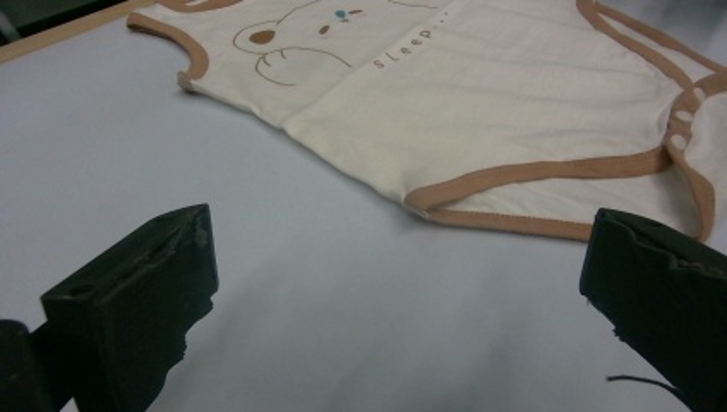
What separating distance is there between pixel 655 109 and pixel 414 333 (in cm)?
20.2

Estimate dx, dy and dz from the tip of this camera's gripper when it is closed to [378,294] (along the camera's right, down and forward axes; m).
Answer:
(-0.004, 0.029, 0.041)

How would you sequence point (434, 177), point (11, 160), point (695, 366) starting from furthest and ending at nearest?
point (11, 160)
point (434, 177)
point (695, 366)

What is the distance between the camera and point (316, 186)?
0.195 m

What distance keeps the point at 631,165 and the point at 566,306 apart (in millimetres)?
95

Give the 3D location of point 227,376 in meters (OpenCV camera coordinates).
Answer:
(-0.050, 0.063, 0.136)

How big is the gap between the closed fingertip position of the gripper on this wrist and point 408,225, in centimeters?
6.4

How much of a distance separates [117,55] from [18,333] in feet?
1.072

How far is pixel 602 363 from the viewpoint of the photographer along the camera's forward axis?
133 millimetres

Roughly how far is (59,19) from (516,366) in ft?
6.444

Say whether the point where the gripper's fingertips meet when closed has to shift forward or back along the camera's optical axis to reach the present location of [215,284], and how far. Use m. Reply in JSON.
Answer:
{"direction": "back", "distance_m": 0.027}

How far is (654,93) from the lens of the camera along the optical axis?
22.9 cm

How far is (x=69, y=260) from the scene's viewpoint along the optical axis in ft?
0.571

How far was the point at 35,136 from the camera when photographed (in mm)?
237

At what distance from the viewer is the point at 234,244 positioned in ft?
0.572

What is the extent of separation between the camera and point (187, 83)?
254 millimetres

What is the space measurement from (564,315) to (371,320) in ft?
0.249

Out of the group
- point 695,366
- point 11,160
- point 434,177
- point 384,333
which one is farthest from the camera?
point 11,160

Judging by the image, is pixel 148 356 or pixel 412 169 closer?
pixel 148 356

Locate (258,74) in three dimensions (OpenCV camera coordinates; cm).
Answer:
(-7.6, -9.5, 26.8)

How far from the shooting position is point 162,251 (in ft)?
0.229

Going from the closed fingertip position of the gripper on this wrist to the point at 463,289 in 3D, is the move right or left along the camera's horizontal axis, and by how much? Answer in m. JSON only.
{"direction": "right", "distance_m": 0.032}

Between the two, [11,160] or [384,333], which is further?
[11,160]

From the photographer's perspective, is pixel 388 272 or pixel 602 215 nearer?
pixel 602 215

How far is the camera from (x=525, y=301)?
0.149 m

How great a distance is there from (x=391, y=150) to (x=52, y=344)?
0.563 feet

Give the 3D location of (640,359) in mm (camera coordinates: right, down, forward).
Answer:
(100, 55, 133)
